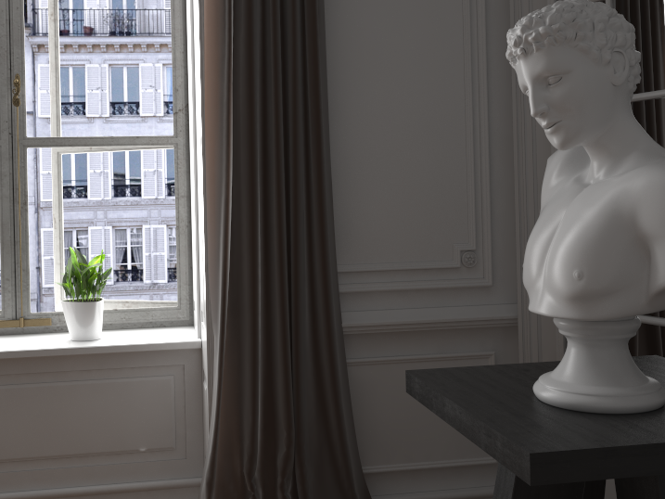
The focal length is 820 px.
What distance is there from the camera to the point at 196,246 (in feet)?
10.4

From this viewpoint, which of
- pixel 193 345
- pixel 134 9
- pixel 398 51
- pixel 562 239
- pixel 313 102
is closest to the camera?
pixel 562 239

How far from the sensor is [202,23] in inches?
109

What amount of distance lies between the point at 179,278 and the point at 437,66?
54.8 inches

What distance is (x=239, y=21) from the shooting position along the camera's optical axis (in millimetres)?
2704

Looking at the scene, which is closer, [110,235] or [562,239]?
[562,239]

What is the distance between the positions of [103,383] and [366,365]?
3.31 ft

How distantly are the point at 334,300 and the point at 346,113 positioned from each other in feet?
2.18

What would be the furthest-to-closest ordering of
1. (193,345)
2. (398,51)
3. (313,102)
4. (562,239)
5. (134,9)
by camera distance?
(134,9) > (193,345) > (398,51) > (313,102) > (562,239)

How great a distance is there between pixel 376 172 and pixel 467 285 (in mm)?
533

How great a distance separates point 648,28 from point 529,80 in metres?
0.81

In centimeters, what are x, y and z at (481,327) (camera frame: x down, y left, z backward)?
(28, -55, -307)

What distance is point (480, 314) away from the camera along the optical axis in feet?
9.90

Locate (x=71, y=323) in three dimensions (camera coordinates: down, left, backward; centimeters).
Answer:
(29, 101, -317)

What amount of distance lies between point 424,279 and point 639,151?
127 centimetres

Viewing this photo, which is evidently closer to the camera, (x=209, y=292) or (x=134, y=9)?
(x=209, y=292)

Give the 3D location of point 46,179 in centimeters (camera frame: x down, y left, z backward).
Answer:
(-53, 215, -606)

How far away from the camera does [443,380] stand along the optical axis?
215 cm

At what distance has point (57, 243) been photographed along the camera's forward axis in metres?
3.82

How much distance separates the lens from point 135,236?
245 inches

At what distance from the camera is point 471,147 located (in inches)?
119

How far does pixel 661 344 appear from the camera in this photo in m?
2.49

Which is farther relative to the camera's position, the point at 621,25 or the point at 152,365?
the point at 152,365
